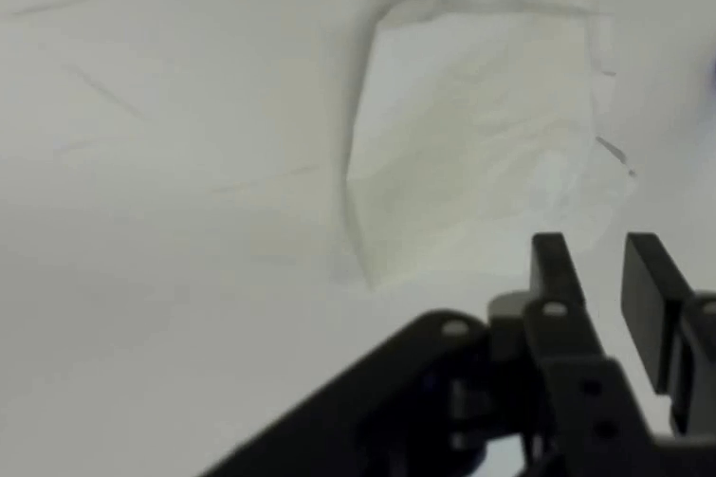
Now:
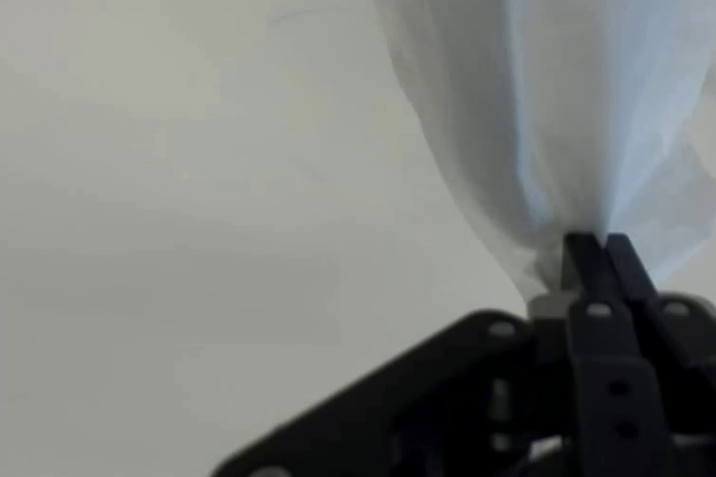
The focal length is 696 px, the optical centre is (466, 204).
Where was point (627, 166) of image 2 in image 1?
hidden
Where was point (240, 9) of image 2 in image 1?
[27, 139]
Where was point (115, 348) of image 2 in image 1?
out of view
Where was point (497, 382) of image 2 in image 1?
on the gripper
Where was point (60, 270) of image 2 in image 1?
out of view
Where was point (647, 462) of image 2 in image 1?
on the gripper
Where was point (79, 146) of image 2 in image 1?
out of view
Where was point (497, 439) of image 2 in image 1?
on the gripper
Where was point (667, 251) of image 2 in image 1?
hidden
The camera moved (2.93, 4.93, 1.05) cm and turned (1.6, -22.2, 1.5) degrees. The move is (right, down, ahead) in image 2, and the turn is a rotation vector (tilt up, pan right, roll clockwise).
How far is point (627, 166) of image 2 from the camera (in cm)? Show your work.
Same point in image 1: hidden, so can't triangulate
Depth ~ 16.5 cm
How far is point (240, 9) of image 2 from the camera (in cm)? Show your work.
Same point in image 1: (27, 139)
Lens distortion: small
Corrected for the turn = (27, 139) rotated by (-1.6, 22.2, -1.5) degrees = (342, 173)
Parallax in y = 173 - 9 = 164 px
Pixels from centre = 173 - 204 = -31 px
Depth = (focal length * move down - pixels from centre * move ahead) / parallax = (696 * 4.93 - (-31) * 1.05) / 164 = (3431.28 - (-32.55)) / 164 = 3463.83 / 164 = 21.1 cm
